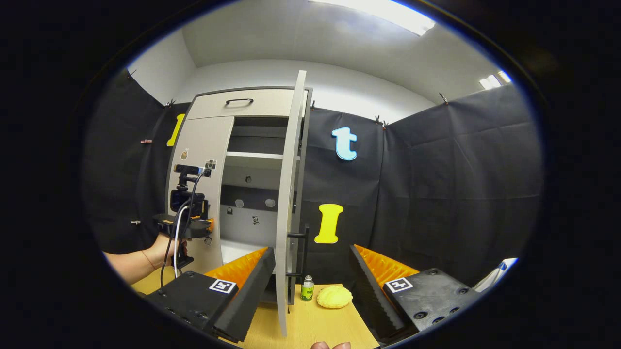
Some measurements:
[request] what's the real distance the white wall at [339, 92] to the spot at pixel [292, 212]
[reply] 1710 millimetres
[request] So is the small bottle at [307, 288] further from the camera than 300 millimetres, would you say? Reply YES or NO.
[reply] YES
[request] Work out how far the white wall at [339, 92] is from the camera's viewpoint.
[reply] 1541 millimetres
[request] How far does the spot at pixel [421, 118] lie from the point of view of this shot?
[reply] 829 millimetres
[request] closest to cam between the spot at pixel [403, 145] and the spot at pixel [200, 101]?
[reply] the spot at pixel [200, 101]
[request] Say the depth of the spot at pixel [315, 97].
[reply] 1333 millimetres
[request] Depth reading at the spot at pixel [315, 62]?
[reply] 1607 millimetres
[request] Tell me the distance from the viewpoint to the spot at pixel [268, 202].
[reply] 774 millimetres
